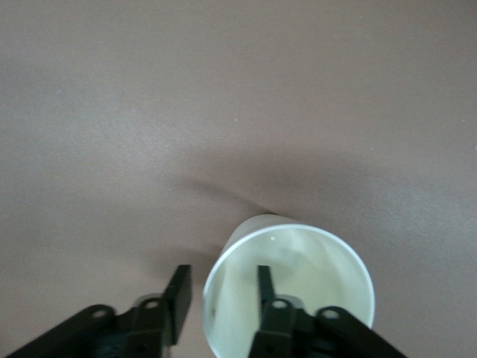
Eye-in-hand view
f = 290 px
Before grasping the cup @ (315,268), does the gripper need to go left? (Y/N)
N
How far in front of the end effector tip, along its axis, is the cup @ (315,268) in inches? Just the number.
1.2
